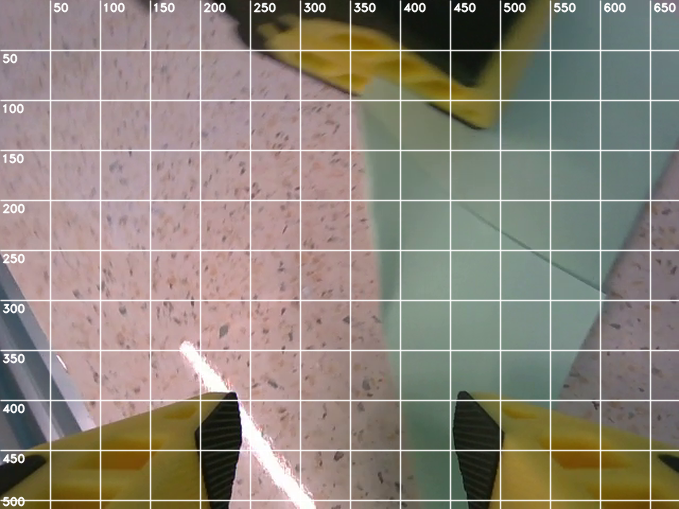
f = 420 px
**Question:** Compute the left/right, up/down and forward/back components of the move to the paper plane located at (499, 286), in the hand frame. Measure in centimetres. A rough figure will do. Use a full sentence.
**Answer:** The fingertips will meet the paper plane located at (499, 286) after a gripper-frame move of 5 cm right, 0 cm up and 5 cm forward.

